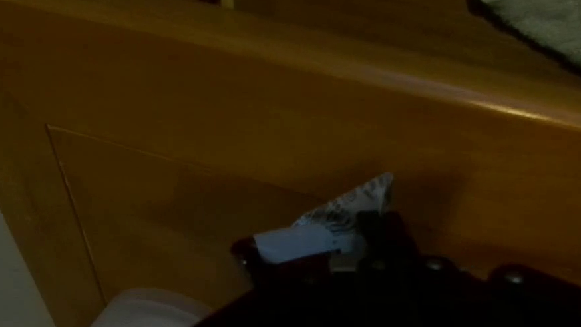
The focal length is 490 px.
Depth estimate for the brown packet near 350,210, please. Tell me briefly.
Approximately 17 centimetres.
What's the depth of point 534,248 in this frame? Answer in a sentence.
It's roughly 25 centimetres from the lens.
Which would the camera see as farther away: point 396,5 or point 8,252? Tell me briefly.
Point 8,252, by depth.
Let me know the depth of point 115,317. Tell me briefly.
About 39 centimetres from the camera.
What depth does the camera see point 215,9 at? Tell me briefly.
26 centimetres or so.
